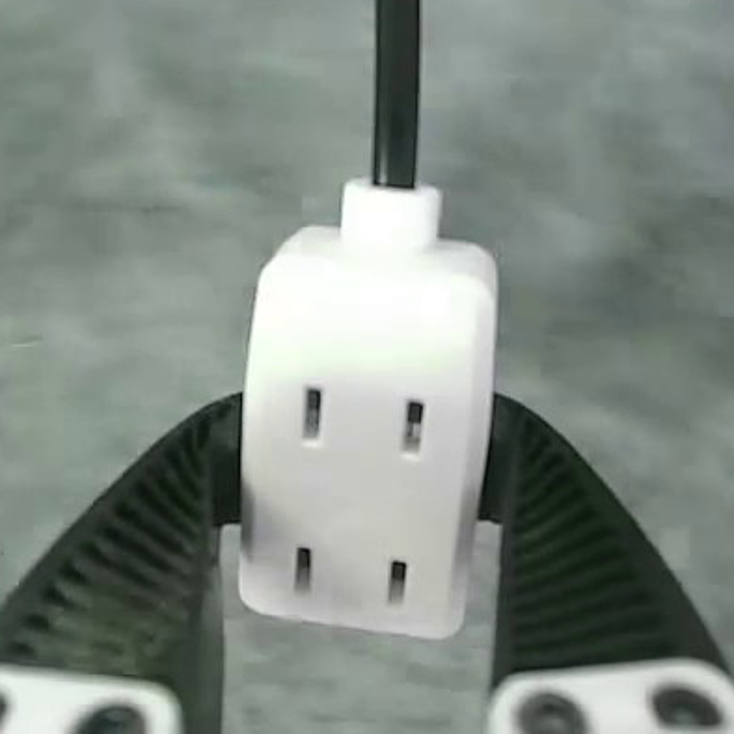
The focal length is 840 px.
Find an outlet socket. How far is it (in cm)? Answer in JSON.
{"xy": [375, 380], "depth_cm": 10.2}
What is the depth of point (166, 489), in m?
0.104
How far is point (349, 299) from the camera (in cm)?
9.9
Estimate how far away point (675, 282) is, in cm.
15.7
